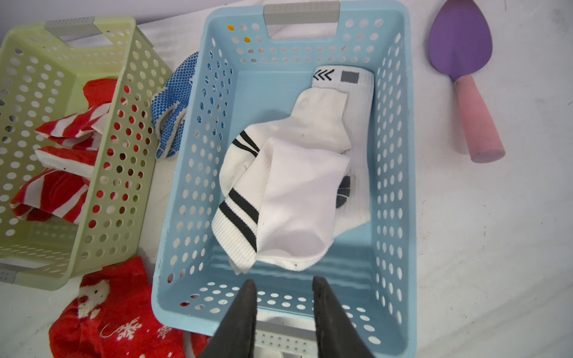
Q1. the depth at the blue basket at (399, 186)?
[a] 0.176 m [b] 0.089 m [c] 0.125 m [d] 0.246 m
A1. a

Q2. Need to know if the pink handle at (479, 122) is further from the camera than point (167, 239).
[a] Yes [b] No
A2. a

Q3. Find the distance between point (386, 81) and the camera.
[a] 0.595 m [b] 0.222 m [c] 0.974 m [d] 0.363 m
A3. b

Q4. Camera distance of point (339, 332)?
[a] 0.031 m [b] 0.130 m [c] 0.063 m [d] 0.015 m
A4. c

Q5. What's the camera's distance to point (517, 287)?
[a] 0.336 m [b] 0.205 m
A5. b

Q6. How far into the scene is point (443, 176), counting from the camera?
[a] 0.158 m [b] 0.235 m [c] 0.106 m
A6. b

